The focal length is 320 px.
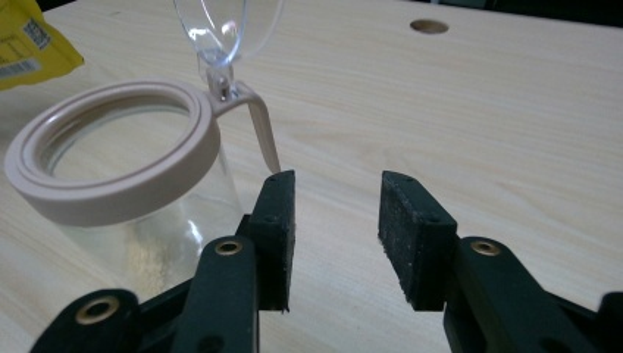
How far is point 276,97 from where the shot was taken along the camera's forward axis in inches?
12.22

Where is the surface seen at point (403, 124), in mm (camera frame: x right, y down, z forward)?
(80, -45, 277)

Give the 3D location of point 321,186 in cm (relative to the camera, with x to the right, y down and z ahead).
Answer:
(0.7, 0.7, 23.0)

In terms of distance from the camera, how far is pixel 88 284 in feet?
0.598

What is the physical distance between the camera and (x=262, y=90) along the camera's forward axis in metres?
0.319

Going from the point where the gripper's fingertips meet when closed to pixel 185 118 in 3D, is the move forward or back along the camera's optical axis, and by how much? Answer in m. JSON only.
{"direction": "forward", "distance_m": 0.042}

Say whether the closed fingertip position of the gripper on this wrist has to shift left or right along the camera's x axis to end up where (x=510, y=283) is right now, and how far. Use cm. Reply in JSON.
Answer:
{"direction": "right", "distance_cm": 2.9}

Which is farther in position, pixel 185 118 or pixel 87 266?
pixel 87 266

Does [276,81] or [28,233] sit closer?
[28,233]

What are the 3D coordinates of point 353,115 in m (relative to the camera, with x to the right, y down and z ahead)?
(0.038, -0.055, 0.288)

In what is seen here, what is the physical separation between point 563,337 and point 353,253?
0.146 metres

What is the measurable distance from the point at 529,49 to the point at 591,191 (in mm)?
227

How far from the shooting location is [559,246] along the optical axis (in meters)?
0.192

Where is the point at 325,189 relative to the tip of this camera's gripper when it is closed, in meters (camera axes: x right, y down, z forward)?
(0.001, 0.003, 0.116)

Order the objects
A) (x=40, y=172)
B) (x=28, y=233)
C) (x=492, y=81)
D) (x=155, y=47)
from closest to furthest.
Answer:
(x=40, y=172) < (x=28, y=233) < (x=492, y=81) < (x=155, y=47)

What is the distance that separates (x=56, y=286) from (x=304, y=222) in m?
0.148

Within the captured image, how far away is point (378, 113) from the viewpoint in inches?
11.35

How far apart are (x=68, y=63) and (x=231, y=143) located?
150 millimetres

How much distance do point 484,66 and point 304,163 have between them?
242 mm

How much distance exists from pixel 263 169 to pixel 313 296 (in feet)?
0.343

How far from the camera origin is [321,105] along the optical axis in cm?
30.0

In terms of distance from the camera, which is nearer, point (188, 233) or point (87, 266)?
point (188, 233)

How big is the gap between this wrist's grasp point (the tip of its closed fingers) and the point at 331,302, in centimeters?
8.6

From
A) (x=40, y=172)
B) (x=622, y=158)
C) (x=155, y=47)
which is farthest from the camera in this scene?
(x=155, y=47)

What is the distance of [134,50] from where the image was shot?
389 mm

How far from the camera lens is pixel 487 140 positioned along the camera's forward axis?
26.1 cm

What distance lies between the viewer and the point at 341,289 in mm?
177
